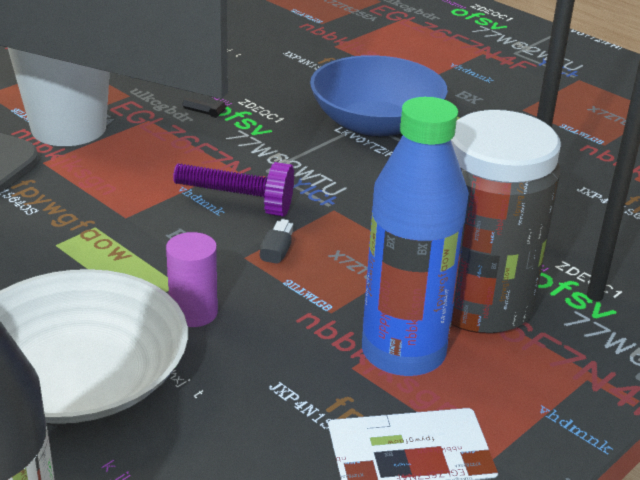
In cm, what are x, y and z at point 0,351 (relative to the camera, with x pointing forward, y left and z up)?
(40.8, 12.1, -4.2)

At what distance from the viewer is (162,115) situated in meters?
0.914

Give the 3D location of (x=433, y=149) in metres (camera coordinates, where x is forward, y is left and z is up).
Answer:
(0.580, -0.061, 0.049)

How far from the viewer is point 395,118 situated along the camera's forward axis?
85.6 centimetres

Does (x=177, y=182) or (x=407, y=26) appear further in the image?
(x=407, y=26)

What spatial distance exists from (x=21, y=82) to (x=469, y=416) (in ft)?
1.457

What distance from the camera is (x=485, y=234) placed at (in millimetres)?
641

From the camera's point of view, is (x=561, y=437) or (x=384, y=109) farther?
(x=384, y=109)

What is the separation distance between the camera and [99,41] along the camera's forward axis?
65.8cm

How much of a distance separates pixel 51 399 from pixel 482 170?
0.281 m

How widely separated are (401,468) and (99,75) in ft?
1.371

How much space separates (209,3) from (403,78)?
1.173 feet

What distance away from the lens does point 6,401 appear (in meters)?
0.410

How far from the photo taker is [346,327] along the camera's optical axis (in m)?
0.690

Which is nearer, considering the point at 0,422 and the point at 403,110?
the point at 0,422

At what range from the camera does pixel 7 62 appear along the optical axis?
985mm

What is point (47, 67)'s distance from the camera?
815mm
